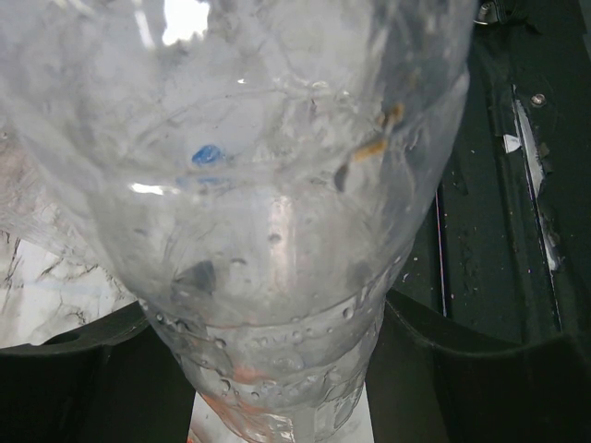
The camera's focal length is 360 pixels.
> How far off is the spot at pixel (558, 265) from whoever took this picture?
approx. 22.4cm
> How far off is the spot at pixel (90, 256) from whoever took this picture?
approx. 26.4cm
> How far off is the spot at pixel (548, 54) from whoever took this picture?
approx. 28.9cm
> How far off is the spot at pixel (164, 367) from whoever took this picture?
approx. 9.7cm
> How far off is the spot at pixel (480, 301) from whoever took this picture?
approx. 22.4cm
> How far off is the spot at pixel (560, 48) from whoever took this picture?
approx. 29.0cm
